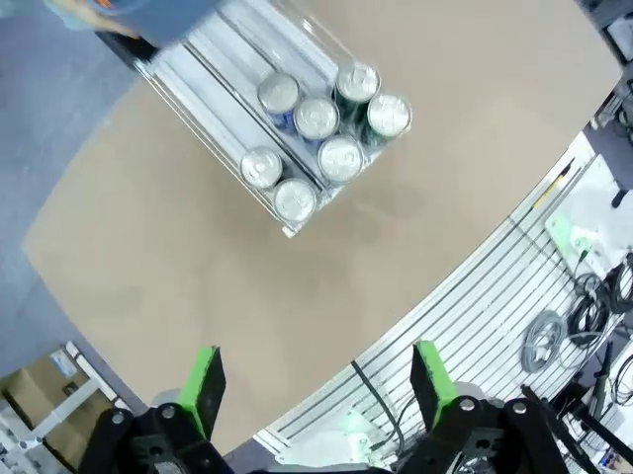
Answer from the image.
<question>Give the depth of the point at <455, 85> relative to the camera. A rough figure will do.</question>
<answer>20 inches from the camera.</answer>
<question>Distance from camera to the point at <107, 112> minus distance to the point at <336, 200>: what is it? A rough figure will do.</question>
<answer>Around 33 inches deeper.</answer>
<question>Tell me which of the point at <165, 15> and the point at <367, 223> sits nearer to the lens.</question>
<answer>The point at <165, 15> is closer to the camera.</answer>
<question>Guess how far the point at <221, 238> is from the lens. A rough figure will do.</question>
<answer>22 inches, roughly.</answer>
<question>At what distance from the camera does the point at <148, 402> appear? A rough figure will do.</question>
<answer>Depth: 23 inches.</answer>
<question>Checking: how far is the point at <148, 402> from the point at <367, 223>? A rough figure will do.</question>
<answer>About 21 inches, straight-line.</answer>
